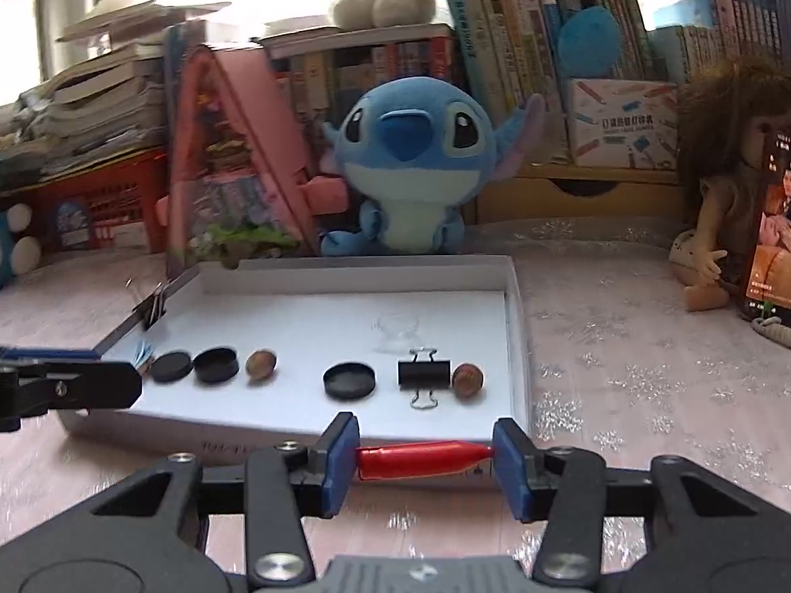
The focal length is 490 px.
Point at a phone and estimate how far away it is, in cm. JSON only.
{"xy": [775, 218], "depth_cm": 33.3}
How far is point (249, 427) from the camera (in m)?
0.23
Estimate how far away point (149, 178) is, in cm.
52.5
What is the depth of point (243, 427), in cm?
22.7
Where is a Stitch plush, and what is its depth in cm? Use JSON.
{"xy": [409, 165], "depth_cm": 39.9}
